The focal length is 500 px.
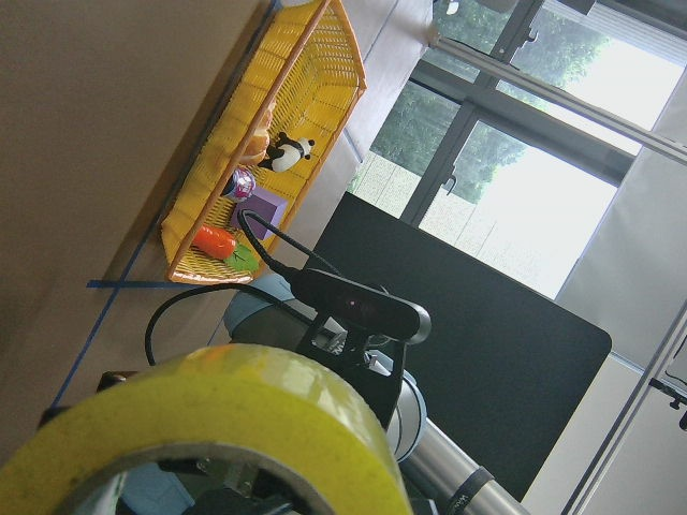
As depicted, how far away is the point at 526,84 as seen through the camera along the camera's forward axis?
1317 mm

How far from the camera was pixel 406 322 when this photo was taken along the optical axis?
0.273 m

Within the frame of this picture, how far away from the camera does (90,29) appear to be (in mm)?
394

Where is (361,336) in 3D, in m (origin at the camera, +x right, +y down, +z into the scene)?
(0.010, 0.045, 0.295)

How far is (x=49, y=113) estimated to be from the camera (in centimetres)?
39.9

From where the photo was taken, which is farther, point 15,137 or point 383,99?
point 383,99

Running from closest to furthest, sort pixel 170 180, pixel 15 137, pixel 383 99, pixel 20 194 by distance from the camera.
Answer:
pixel 15 137, pixel 20 194, pixel 170 180, pixel 383 99

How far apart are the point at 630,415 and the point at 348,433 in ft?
4.471

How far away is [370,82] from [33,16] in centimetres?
83.6

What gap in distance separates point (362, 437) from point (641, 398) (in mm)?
1368

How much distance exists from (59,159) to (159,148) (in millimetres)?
132

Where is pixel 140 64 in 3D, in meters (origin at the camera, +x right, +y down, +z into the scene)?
(-0.189, -0.181, 0.461)

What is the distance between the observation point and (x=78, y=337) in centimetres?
59.2

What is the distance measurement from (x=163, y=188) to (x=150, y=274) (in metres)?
0.136

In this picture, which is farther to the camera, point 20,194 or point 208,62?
point 208,62

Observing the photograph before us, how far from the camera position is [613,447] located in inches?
48.58

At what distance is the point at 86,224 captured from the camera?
0.504 metres

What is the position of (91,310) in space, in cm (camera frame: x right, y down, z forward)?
(-29.8, 5.9, 58.9)

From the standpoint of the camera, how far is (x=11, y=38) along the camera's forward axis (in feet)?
1.114

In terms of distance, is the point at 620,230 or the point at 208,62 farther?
the point at 620,230

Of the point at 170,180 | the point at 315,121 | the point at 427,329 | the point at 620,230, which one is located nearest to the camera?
the point at 427,329

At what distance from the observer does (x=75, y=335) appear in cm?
58.3

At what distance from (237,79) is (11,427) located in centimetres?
48.4
